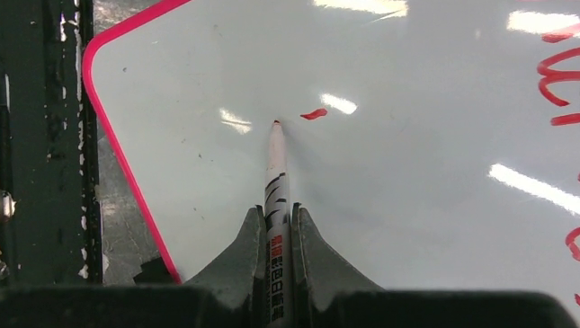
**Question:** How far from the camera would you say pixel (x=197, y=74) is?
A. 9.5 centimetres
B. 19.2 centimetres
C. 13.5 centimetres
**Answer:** B.

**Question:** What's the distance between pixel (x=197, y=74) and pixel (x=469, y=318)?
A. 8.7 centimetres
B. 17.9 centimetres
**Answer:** B.

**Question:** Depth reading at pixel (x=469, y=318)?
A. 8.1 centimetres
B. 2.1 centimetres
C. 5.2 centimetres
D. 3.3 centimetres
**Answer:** D.

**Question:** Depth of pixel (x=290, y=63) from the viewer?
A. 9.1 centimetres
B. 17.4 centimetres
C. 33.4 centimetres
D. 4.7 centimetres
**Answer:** B.

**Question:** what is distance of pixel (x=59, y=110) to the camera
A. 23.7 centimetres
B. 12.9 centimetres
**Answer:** A.

